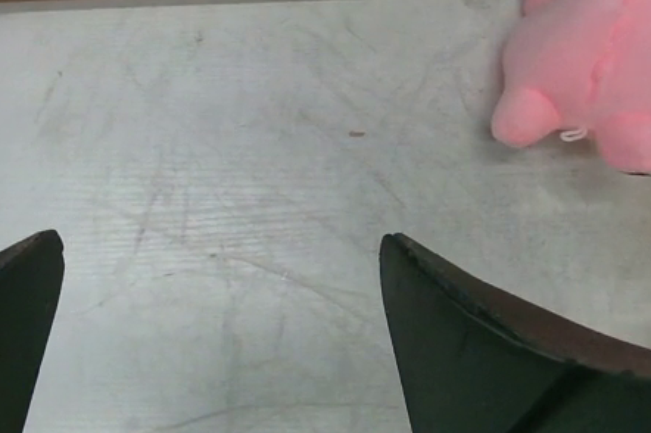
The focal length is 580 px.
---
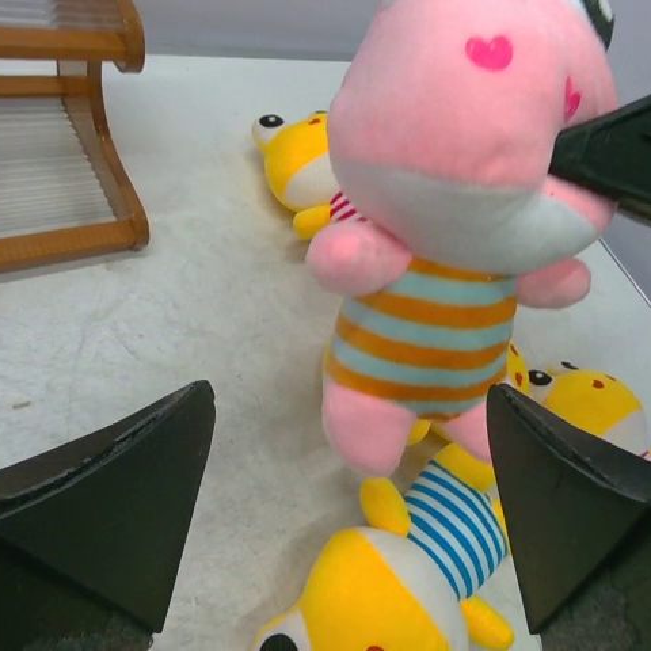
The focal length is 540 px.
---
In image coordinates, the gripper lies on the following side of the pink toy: left.
